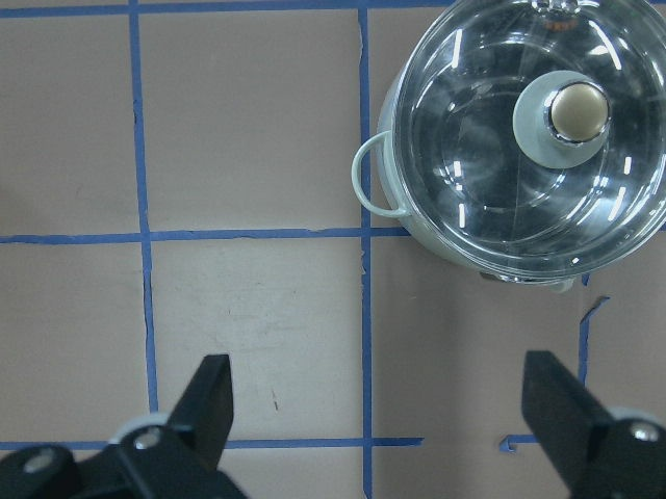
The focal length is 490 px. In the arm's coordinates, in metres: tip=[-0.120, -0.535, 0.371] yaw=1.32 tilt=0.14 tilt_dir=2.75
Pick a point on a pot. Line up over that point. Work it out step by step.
Pot: pixel (497, 142)
Going straight down, the gripper lands at: (353, 260)
Error right in the picture ~ 0.139 m
Error up in the picture ~ 0.117 m
Picture right, in the arm's axes = (cos(yaw), sin(yaw)) = (cos(1.32), sin(1.32)) = (0.248, 0.969)
Picture up, in the arm's axes = (-sin(yaw), cos(yaw)) = (-0.969, 0.248)
Move = error right * picture right + error up * picture up = 0.139 * (0.248, 0.969) + 0.117 * (-0.969, 0.248) = (-0.079, 0.164) m
New position = tip + move = (-0.120, -0.535) + (-0.079, 0.164) = (-0.199, -0.371) m
Length of the move = sqrt((-0.079)**2 + 0.164**2) = 0.182 m
Lined up before moving (within 0.02 m)? 0.182 >= 0.02, so no
